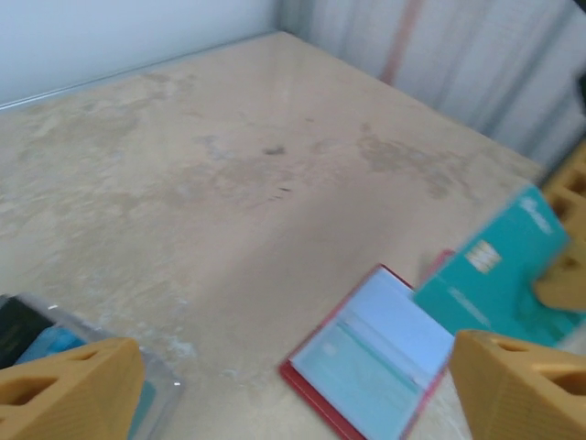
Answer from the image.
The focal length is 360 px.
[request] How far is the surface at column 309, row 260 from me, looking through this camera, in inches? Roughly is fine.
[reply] 15 in
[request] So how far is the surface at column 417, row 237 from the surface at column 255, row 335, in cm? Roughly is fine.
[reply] 22 cm
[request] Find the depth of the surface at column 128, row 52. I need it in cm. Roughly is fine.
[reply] 63 cm
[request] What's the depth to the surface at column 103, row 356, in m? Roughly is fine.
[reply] 0.08 m
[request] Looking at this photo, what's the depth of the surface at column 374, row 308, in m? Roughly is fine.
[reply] 0.34 m
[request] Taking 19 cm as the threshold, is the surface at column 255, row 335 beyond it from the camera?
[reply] yes
